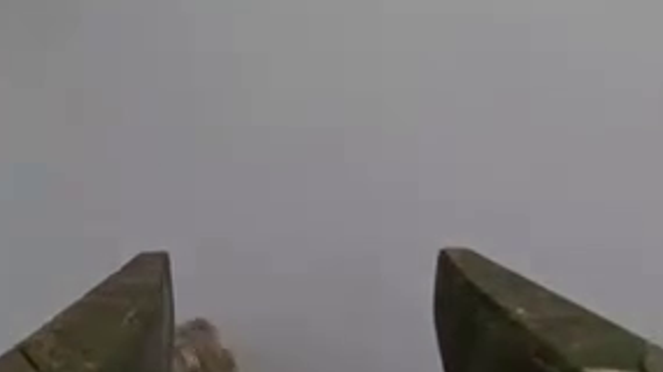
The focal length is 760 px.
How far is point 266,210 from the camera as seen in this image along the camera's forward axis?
16.3 centimetres

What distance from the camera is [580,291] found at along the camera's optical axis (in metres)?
0.16

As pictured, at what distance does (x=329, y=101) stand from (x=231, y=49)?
2.8cm

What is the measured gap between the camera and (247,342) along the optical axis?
0.478 ft

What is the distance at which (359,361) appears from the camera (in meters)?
0.15

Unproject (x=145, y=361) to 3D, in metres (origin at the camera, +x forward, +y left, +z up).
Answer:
(0.086, 0.022, -0.020)

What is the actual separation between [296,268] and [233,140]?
35 mm

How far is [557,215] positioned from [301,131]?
0.06 m

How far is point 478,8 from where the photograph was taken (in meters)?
0.21

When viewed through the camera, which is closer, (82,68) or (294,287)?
(294,287)

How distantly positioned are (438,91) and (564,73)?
0.111 ft

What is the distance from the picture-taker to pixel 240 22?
0.636 feet

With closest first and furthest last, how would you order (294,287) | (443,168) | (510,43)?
(294,287) < (443,168) < (510,43)

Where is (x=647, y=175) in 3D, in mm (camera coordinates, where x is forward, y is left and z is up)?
(184, -71, 3)

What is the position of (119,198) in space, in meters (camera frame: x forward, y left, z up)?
(0.159, 0.046, -0.003)

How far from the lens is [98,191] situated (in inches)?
6.28

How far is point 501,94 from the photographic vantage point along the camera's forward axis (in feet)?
0.63

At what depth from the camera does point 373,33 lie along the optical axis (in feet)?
0.65

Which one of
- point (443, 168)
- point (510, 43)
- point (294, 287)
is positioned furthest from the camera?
point (510, 43)

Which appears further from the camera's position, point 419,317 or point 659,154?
point 659,154

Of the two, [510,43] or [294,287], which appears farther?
[510,43]

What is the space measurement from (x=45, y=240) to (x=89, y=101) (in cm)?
3.8

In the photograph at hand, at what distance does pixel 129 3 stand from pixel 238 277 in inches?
3.31
